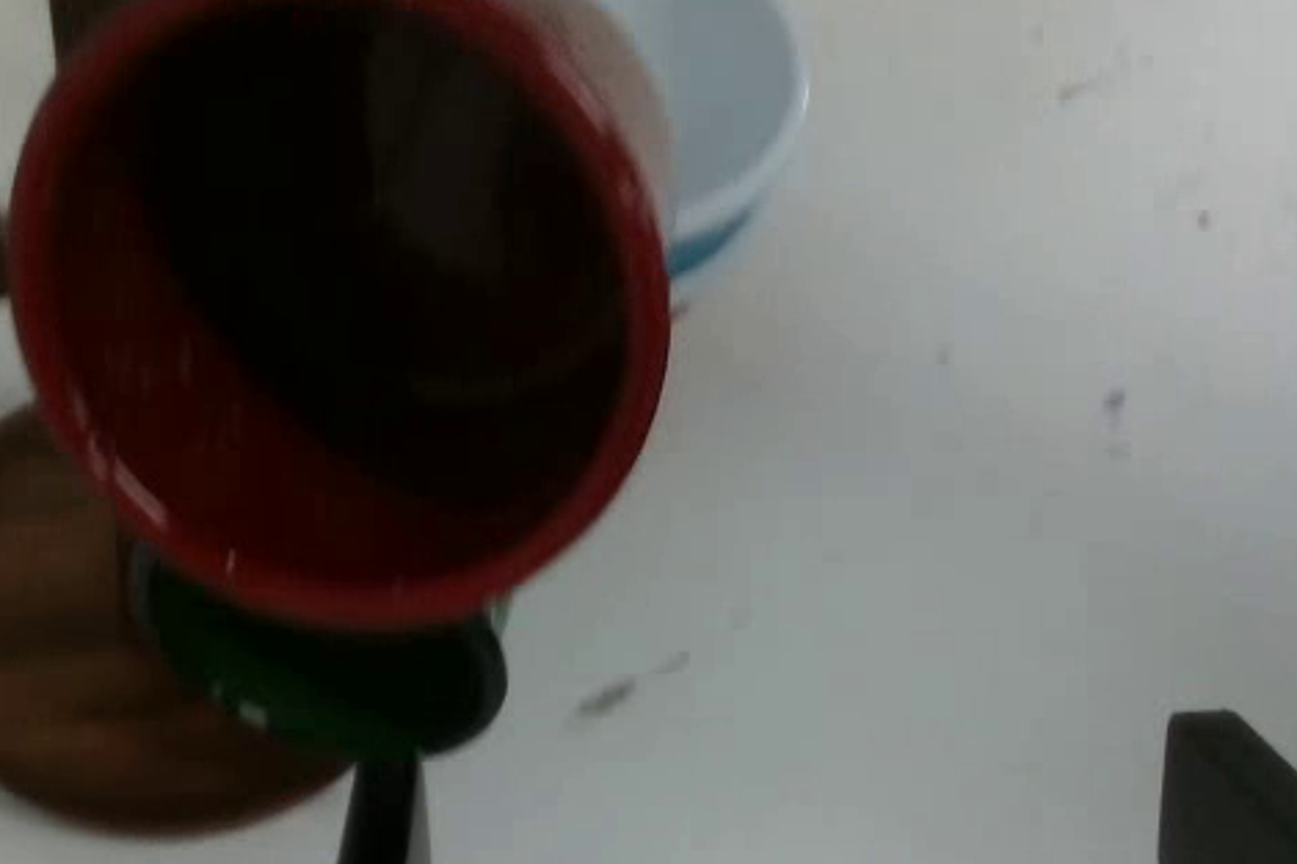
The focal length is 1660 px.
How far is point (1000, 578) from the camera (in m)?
0.538
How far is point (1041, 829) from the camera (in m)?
0.496
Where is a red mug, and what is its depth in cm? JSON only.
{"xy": [338, 266], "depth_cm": 31.9}
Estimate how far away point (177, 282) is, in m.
0.292
